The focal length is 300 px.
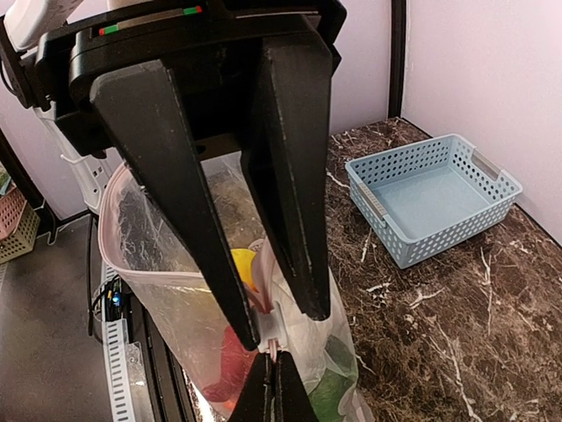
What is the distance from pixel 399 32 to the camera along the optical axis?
2.156ft

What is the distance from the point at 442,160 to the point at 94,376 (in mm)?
789

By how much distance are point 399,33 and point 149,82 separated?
2.725ft

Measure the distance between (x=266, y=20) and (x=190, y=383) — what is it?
1.392 ft

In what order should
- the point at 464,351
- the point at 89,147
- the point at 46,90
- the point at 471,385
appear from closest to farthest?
the point at 46,90 < the point at 89,147 < the point at 471,385 < the point at 464,351

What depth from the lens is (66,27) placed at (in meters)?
0.061

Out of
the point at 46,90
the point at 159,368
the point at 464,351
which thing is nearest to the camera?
the point at 46,90

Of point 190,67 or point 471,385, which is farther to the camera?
point 471,385

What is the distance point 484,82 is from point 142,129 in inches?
27.65

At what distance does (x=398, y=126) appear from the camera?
0.757 m

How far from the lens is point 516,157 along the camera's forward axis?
0.482 m

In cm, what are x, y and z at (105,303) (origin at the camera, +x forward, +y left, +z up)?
(46.9, 30.1, -16.6)

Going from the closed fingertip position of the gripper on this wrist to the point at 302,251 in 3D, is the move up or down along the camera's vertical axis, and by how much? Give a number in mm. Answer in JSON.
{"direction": "up", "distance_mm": 41}

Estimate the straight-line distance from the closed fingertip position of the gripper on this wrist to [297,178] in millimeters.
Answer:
64

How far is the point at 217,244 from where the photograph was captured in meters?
0.070

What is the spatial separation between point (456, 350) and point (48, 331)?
68.9 centimetres

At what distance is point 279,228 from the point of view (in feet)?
0.306

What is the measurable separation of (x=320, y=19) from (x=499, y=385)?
46.5 centimetres

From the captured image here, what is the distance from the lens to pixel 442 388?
30.5 centimetres

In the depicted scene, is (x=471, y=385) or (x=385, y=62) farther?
(x=385, y=62)

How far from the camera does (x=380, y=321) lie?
15.54 inches

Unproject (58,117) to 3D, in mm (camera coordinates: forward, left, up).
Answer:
(71, 64, 28)

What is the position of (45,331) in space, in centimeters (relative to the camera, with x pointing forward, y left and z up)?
(42.9, 43.5, -22.9)

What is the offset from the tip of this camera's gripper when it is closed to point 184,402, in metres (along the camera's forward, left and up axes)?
(0.248, 0.120, -0.207)

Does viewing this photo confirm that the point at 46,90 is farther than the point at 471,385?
No

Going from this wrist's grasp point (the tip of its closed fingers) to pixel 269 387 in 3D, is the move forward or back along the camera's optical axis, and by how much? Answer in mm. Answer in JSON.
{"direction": "back", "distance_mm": 21}

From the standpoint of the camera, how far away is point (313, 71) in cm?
7.3
